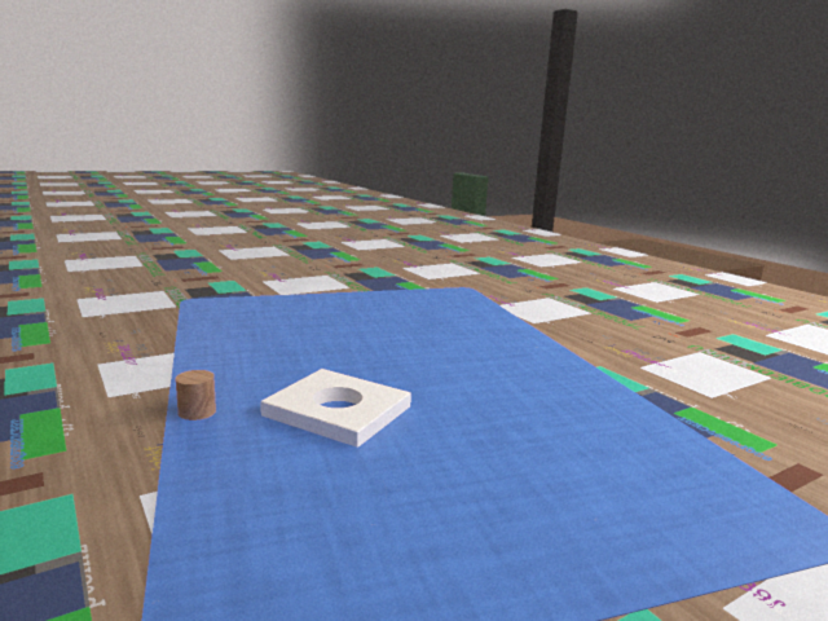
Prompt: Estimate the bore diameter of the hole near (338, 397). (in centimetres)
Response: 2.7 cm

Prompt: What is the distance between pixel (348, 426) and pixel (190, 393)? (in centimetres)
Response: 8.5 cm

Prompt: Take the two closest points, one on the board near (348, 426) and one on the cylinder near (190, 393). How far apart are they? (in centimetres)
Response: 2.5 cm

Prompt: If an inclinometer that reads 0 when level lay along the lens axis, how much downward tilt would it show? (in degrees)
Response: 17°

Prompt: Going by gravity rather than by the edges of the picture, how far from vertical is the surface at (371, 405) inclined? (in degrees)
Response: 90°

